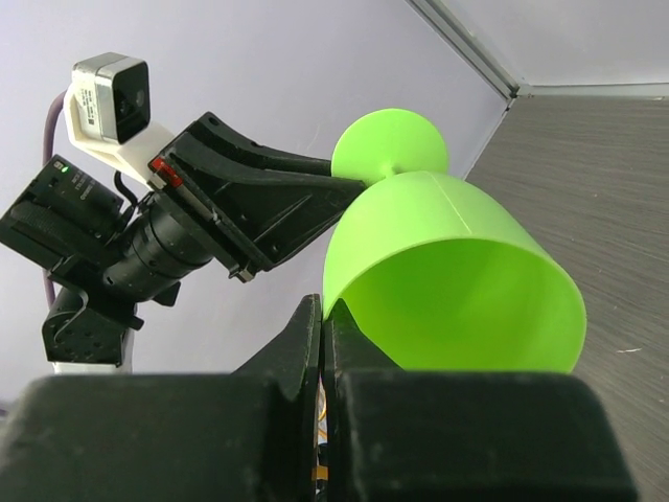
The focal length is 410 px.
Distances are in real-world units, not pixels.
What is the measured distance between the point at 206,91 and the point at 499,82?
577 millimetres

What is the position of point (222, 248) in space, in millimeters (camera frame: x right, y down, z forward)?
(-69, -5, 264)

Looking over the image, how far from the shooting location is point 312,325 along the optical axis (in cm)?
11.2

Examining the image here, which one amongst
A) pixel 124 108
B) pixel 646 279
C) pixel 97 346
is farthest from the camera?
pixel 646 279

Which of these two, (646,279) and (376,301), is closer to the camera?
(376,301)

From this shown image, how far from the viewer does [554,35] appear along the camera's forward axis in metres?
0.634

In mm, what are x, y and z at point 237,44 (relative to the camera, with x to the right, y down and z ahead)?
(-147, -340, 657)

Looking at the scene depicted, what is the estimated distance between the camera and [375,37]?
2.386 ft

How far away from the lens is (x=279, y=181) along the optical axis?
249mm

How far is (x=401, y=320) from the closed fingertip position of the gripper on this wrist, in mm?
41

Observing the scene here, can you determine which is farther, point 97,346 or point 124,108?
point 97,346

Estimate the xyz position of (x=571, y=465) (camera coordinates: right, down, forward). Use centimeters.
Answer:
(1.8, 1.5, 2.9)

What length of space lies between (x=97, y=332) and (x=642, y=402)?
552 millimetres

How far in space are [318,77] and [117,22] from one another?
31.7 cm

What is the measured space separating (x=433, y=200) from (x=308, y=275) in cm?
72.7

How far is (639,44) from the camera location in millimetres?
556

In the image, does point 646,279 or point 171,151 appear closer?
point 171,151

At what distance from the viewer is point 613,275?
0.527 m

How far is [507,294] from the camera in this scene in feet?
0.512

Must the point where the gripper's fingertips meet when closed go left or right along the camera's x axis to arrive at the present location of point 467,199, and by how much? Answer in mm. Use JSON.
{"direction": "right", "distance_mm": 48}

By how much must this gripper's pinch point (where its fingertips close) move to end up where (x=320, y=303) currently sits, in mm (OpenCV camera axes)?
(-1, -2, -14)

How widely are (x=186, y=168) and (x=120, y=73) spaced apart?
0.198 feet

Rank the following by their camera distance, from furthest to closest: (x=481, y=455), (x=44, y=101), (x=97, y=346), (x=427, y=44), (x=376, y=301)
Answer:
(x=427, y=44)
(x=44, y=101)
(x=97, y=346)
(x=376, y=301)
(x=481, y=455)

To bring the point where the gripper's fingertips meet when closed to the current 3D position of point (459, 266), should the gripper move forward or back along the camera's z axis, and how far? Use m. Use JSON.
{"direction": "forward", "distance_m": 0.021}

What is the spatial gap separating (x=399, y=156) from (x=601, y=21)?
0.517 meters

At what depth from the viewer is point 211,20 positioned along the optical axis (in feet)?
2.073

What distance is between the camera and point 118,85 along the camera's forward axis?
0.733ft
